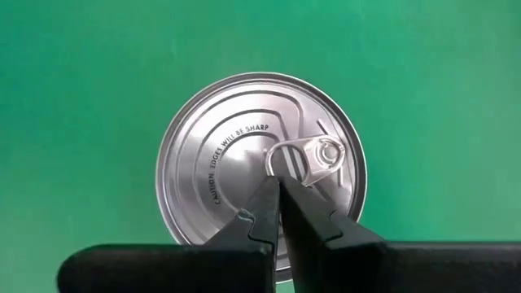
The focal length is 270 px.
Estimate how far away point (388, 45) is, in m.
0.135
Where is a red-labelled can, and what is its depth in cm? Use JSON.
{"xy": [260, 166], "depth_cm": 12.0}
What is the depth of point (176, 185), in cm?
11.7
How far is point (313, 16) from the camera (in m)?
0.137
